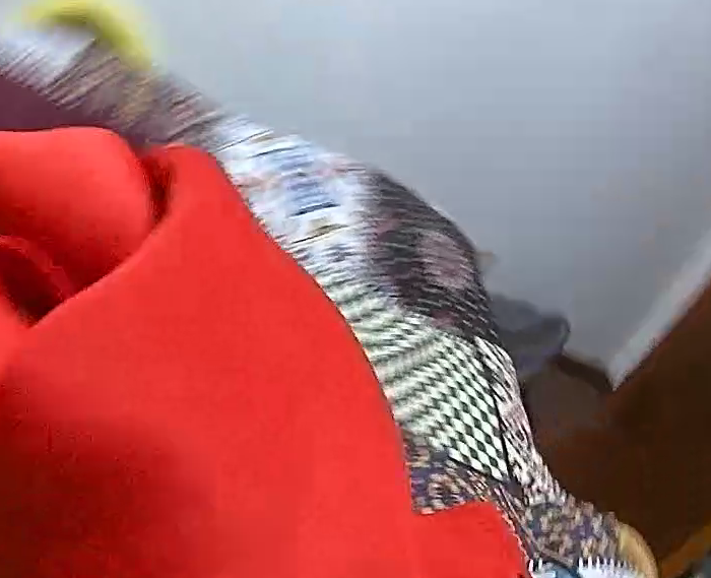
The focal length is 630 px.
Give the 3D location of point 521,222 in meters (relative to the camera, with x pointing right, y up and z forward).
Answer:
(0.479, 0.194, 1.759)

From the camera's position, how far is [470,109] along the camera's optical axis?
150.9 centimetres

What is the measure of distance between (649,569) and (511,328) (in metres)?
1.124

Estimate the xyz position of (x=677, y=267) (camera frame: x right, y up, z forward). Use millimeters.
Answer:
(1150, 101, 2021)

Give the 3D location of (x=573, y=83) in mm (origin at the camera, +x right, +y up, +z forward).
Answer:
(581, 539, 1519)

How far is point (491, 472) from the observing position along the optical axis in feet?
1.856

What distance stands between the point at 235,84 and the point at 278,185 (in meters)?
0.814

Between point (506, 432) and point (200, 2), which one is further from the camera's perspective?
point (200, 2)

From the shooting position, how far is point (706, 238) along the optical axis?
1968 millimetres

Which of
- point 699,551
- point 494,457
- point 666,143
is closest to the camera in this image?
point 494,457

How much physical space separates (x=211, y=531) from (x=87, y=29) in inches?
53.89

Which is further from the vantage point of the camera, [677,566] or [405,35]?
[405,35]

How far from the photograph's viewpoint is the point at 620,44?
1.468 metres

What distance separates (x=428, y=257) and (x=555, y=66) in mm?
983

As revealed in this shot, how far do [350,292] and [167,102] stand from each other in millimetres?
291

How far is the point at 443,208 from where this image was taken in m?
1.675

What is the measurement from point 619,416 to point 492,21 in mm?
1461

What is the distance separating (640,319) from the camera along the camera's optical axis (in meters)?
2.138

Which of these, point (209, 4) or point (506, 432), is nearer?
point (506, 432)

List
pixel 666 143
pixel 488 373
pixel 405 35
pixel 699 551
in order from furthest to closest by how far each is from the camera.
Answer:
pixel 666 143 > pixel 405 35 > pixel 699 551 > pixel 488 373

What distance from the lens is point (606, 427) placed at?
6.721ft

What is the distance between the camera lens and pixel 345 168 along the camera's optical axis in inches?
29.40

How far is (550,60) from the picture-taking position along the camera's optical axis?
146.4cm
